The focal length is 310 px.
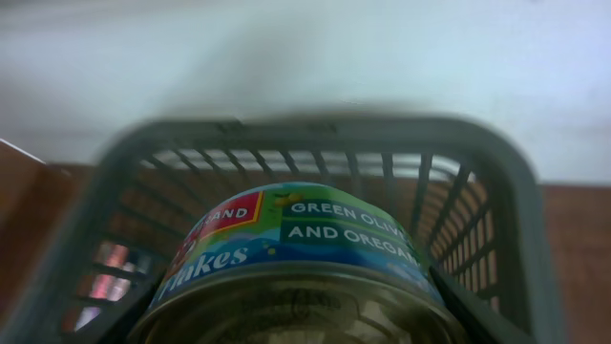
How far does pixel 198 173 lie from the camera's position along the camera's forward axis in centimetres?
42.7

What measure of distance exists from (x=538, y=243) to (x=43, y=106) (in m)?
0.762

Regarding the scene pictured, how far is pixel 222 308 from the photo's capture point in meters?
0.062

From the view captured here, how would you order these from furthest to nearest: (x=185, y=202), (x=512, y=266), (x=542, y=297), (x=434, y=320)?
(x=185, y=202)
(x=512, y=266)
(x=542, y=297)
(x=434, y=320)

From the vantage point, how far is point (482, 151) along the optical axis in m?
0.256

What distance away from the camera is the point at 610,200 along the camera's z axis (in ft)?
1.489

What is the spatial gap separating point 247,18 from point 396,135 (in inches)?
7.72

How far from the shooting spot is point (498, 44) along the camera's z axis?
29.6 centimetres

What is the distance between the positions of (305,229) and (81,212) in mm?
358

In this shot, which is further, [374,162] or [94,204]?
[94,204]

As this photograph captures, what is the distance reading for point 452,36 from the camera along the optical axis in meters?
0.299

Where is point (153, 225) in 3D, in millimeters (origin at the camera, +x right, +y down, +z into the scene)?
(-199, 72, 411)

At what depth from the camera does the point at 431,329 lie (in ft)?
0.208

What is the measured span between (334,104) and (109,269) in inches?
13.06

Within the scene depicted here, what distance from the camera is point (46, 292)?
0.286 m

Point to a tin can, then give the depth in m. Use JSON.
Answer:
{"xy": [297, 238], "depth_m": 0.064}

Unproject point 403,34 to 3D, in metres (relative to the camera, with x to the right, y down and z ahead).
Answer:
(0.100, -0.135, 0.307)

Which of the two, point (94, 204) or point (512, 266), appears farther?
point (94, 204)
